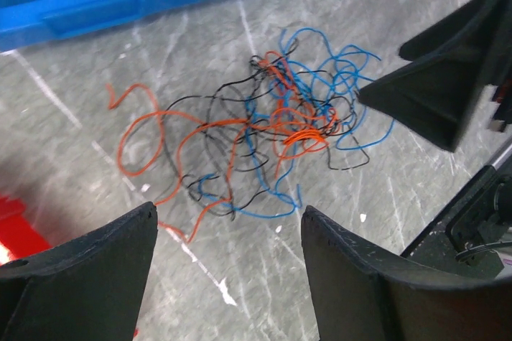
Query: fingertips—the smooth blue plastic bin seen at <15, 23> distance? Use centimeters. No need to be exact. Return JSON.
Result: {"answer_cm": 20}
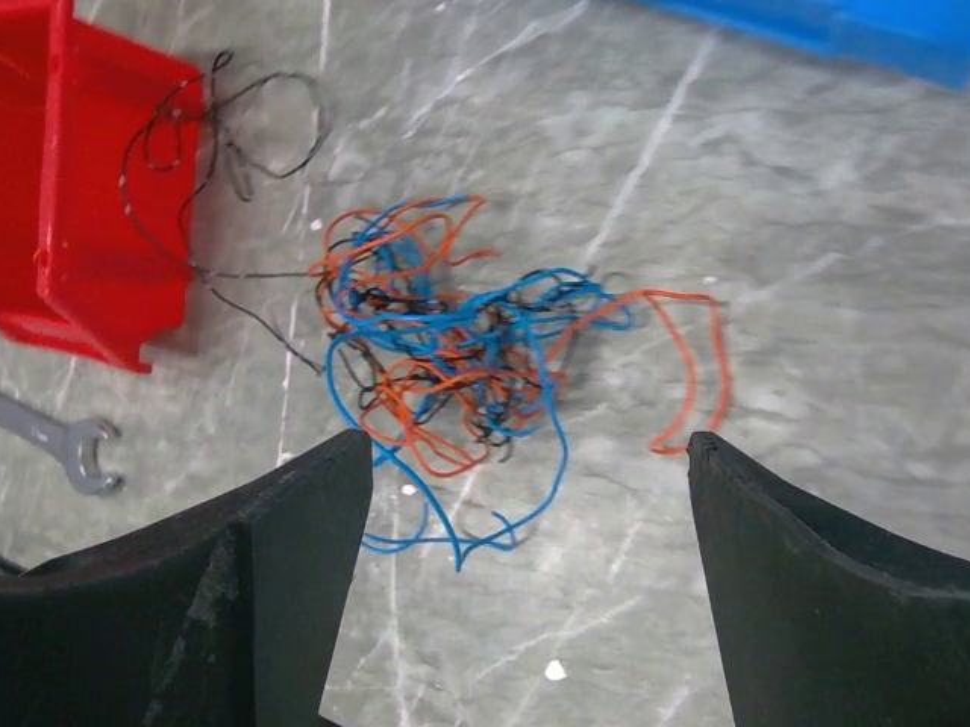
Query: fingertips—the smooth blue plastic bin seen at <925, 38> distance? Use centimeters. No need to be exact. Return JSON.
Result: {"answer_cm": 16}
